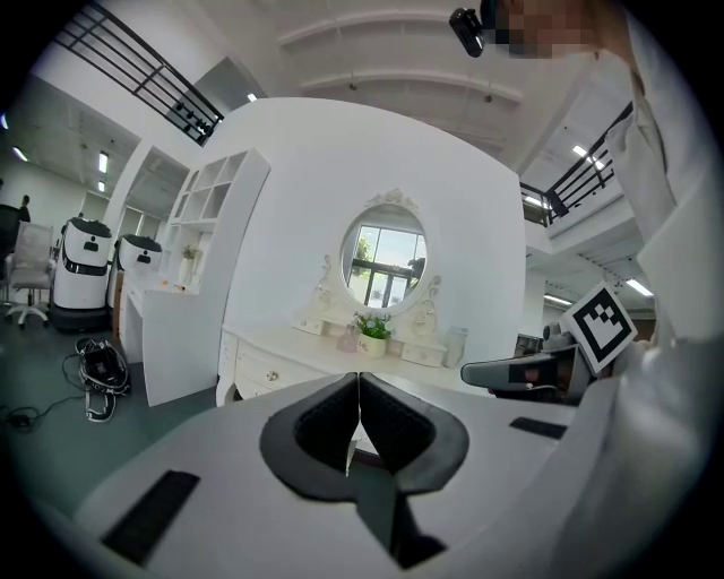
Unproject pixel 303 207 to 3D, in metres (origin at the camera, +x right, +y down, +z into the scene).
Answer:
(-0.372, -0.547, 1.043)

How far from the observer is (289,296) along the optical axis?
99.5cm

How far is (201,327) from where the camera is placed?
3.021 feet

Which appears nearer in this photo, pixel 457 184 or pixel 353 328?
pixel 353 328

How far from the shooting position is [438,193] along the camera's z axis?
2.813 ft

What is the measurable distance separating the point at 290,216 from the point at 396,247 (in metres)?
0.74

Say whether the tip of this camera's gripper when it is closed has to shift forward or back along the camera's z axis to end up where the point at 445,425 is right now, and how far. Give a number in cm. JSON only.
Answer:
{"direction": "back", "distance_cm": 6.0}

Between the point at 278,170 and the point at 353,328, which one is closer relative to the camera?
the point at 353,328

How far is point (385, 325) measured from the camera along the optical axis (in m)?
0.60

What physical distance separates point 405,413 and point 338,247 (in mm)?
895

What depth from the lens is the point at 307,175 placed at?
107.0 cm

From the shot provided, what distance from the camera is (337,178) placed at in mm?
1008

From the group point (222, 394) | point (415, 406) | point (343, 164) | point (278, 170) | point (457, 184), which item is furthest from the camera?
point (278, 170)

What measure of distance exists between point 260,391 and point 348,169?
129.4 cm

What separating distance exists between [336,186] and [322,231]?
328 mm

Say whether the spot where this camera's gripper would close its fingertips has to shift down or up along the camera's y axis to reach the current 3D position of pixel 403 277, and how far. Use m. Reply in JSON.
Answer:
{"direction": "up", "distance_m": 0.115}

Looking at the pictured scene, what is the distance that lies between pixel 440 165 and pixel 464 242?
0.54 meters

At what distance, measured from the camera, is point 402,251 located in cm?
87.9

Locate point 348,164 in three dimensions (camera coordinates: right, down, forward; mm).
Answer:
(-73, -847, 1003)

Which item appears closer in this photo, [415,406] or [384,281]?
[415,406]

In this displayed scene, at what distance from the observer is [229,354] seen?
542 millimetres

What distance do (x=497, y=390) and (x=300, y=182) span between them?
4.627 feet

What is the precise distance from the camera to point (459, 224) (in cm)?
81.7

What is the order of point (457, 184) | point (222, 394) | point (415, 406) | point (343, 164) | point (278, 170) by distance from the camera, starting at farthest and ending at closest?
point (278, 170)
point (343, 164)
point (457, 184)
point (222, 394)
point (415, 406)

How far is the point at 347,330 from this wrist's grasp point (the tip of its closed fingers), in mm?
566

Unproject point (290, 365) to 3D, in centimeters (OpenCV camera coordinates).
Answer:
(-21.3, 23.4, 47.6)

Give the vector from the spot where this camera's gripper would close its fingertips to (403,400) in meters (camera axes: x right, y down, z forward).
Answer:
(0.013, 0.001, -0.037)
